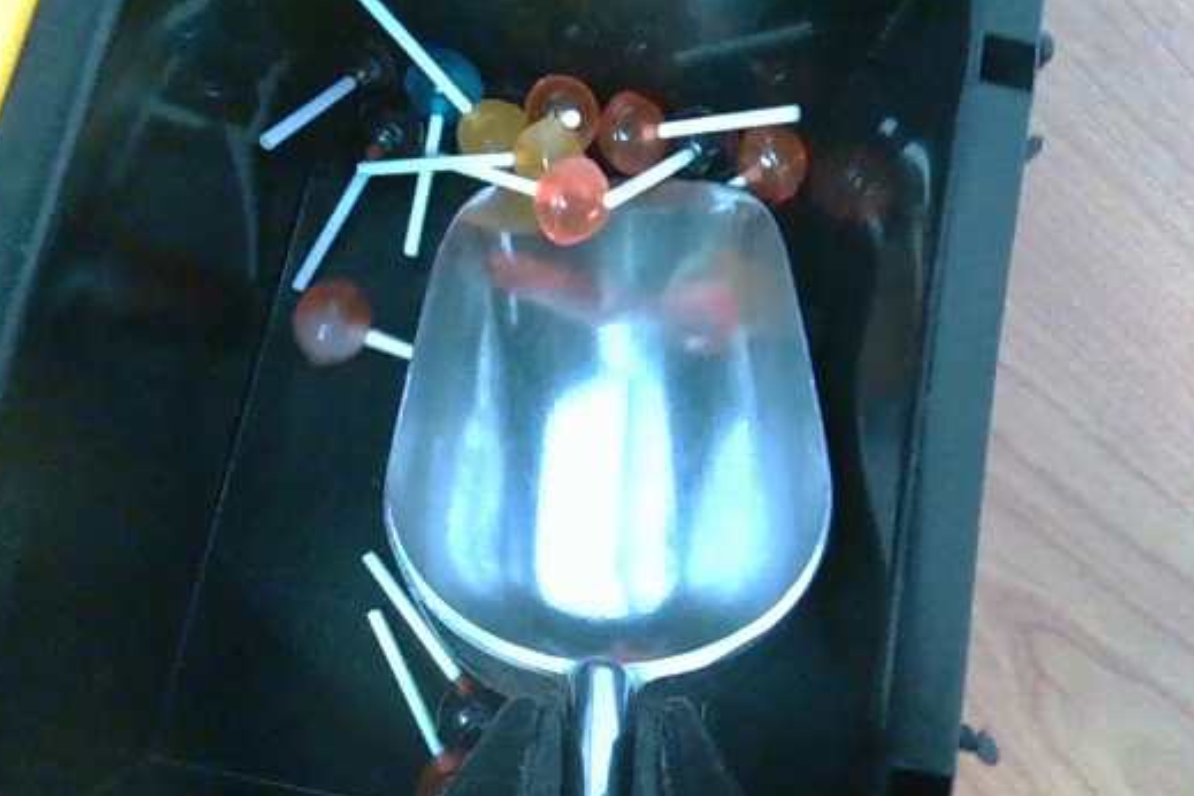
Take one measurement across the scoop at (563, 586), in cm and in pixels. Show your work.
Actual size ≈ 4.9 cm
Edge pixels: (415, 592), (811, 577)
Size in pixels = √((811 - 415)² + (592 - 577)²) = 396 px
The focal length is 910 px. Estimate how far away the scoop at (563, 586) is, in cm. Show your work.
Depth = focal length × actual size / size in pixels = 910 × 4.9 / 396 = 11.3 cm
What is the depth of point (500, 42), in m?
0.171
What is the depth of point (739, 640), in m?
0.106
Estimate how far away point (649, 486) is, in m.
0.116
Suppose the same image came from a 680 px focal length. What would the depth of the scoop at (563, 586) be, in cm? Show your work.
Depth = focal length × actual size / size in pixels = 680 × 4.9 / 396 = 8.4 cm
